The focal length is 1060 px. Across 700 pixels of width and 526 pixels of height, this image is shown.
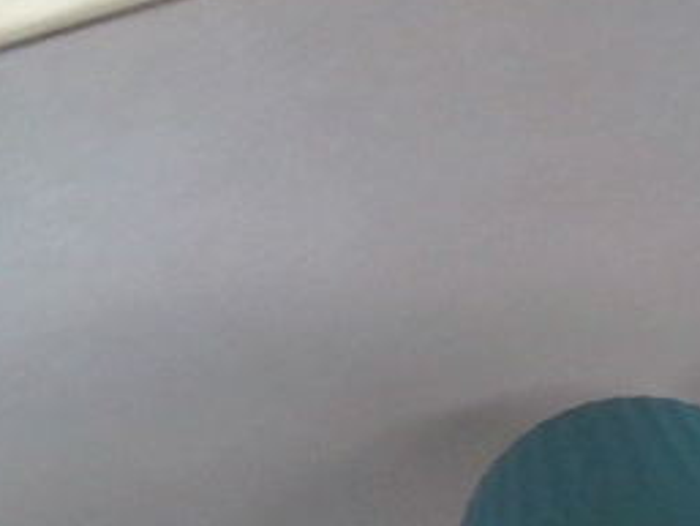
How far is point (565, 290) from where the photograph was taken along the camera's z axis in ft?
0.928

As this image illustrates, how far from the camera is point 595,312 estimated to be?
28.2 centimetres

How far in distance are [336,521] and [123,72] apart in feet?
0.460

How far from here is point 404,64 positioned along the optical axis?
28.8 cm

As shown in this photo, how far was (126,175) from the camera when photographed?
315mm

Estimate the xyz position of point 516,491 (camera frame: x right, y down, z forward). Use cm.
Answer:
(2.9, 3.9, 17.8)

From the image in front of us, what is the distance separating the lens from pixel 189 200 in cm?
31.1

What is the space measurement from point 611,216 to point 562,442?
0.352 ft

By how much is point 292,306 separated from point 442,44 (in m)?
0.083

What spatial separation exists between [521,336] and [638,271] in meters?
0.037

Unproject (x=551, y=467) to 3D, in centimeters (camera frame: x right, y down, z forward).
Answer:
(3.5, 3.5, 17.7)

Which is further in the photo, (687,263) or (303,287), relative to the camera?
(303,287)

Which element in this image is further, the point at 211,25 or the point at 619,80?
the point at 211,25

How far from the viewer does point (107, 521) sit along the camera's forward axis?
1.096ft

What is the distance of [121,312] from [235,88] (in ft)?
0.243

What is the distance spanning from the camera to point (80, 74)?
315mm

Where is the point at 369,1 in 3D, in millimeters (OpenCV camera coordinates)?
(6, -68, 289)

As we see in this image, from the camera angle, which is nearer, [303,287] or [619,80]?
[619,80]

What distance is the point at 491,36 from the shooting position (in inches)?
11.06

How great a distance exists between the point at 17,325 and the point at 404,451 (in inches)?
4.83

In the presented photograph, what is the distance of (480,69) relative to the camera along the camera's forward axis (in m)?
0.282
